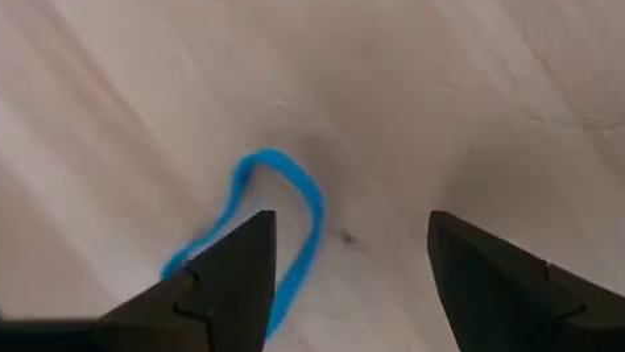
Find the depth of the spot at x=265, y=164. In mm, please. Depth: 119 mm.
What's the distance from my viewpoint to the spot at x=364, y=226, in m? 0.12 m or so.
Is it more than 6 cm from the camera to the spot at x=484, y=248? yes
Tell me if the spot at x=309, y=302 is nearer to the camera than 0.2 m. yes
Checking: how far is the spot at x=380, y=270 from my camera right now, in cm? Roughly 12 cm from the viewpoint.
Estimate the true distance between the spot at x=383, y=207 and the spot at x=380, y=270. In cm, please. About 2 cm apart.
